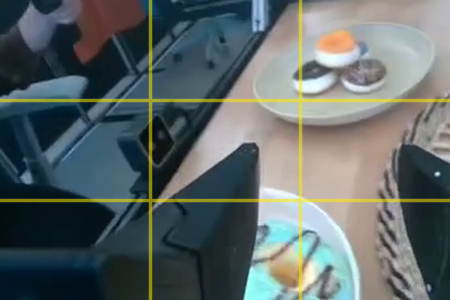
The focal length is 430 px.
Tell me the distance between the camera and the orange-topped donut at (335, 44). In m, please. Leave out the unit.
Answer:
0.460
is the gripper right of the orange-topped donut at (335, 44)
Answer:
Nope
